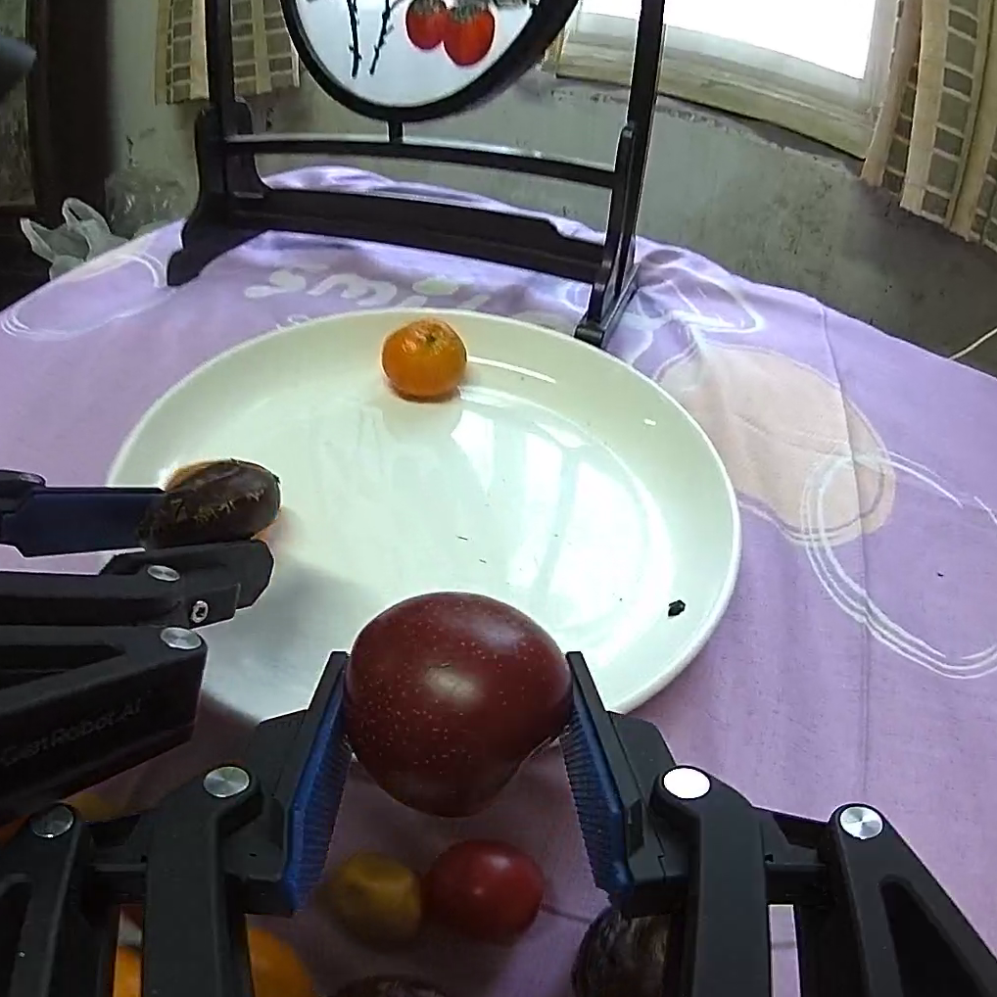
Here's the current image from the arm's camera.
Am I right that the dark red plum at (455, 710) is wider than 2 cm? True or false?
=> true
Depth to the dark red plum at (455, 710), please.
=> about 90 mm
